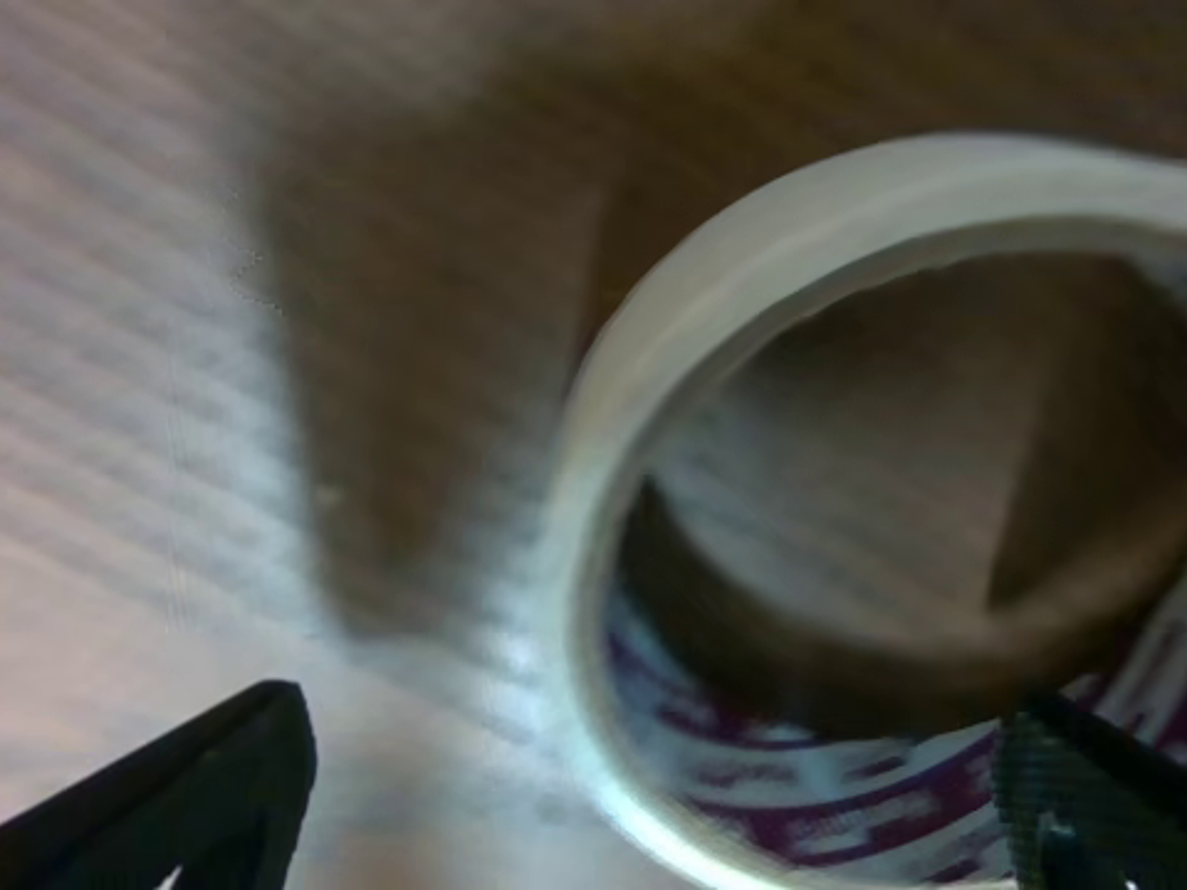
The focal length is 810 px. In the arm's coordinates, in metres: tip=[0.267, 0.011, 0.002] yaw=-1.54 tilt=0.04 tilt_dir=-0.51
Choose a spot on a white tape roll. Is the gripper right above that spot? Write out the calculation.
White tape roll: at (928, 201)
Where the gripper would land: (638, 729)
Gap right in the image ≈ 0.022 m
Gap up in the image ≈ 0.061 m
Image right, in the arm's axes = (cos(yaw), sin(yaw)) = (cos(-1.54), sin(-1.54)) = (0.031, -1.000)
Image up, in the arm's axes = (-sin(yaw), cos(yaw)) = (1.000, 0.031)
Move = gap right × image right + gap up × image up = 0.022 × (0.031, -1.000) + 0.061 × (1.000, 0.031) = (0.062, -0.020) m
Goal = tip + move = (0.267, 0.011) + (0.062, -0.020) = (0.329, -0.009) m
Length of the move = √(0.062² + (-0.020)²) = 0.065 m
Lined up (within 0.02 m)? 0.065 ≥ 0.02, so no
